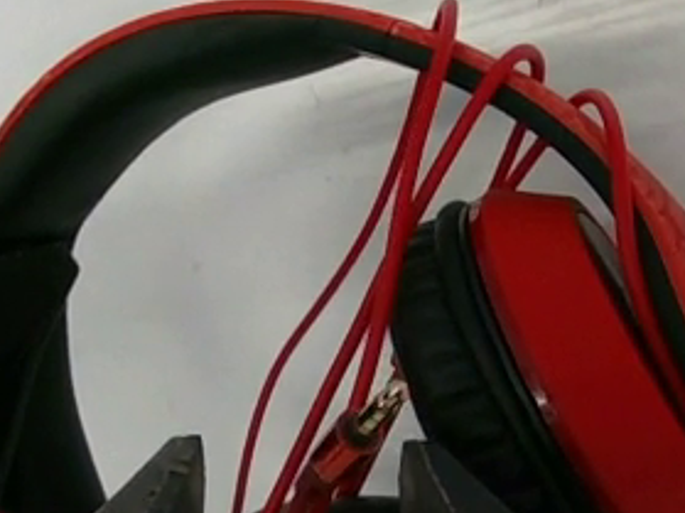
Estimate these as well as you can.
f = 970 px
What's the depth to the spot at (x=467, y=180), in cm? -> 26.8
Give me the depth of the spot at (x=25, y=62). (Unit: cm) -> 37.7
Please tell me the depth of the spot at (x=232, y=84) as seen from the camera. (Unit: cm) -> 21.4
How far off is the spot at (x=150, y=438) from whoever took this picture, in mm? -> 363
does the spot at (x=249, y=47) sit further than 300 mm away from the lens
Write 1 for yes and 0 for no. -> 0
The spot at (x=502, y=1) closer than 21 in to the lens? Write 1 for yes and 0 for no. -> 1
